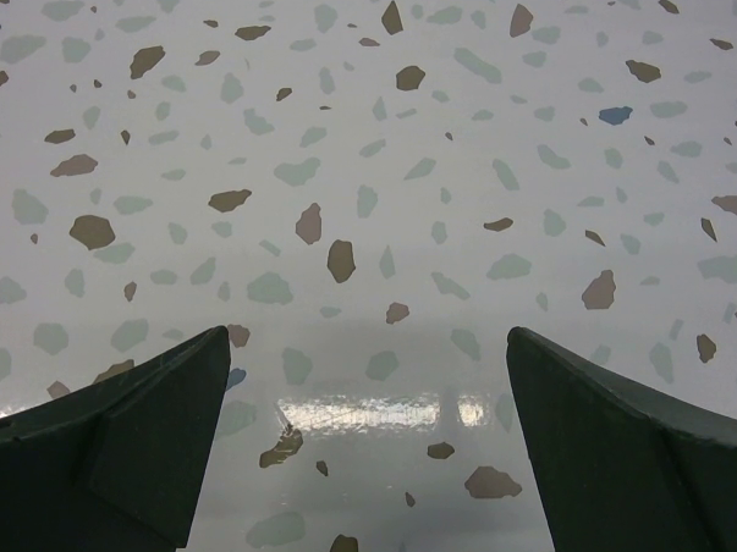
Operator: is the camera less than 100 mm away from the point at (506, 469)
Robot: no
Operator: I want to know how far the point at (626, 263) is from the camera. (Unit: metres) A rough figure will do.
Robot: 0.22 m
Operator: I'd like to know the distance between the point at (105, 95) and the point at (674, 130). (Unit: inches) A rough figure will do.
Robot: 12 in
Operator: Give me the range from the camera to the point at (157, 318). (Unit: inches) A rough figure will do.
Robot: 8 in
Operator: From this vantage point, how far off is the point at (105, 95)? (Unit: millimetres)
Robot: 245 mm
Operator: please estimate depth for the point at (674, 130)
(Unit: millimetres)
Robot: 250 mm
